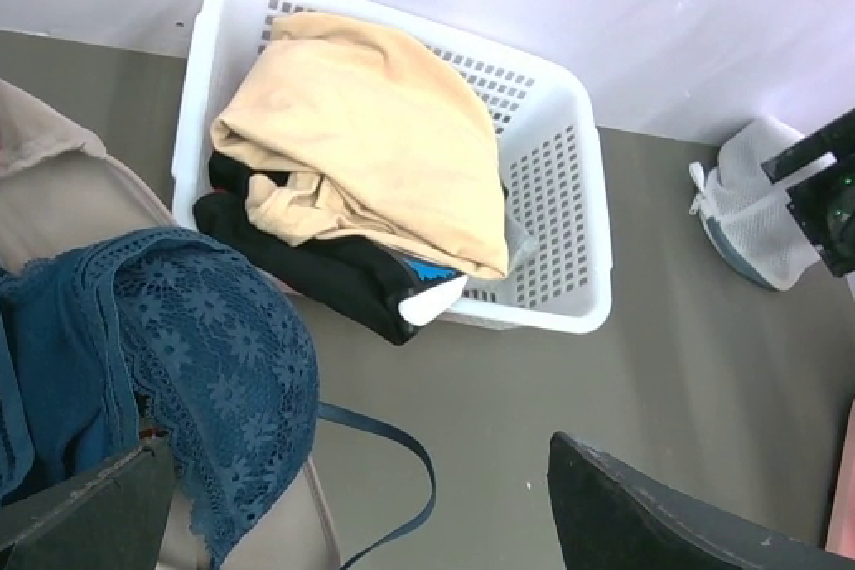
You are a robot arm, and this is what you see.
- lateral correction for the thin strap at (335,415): left
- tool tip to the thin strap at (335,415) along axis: 11 centimeters
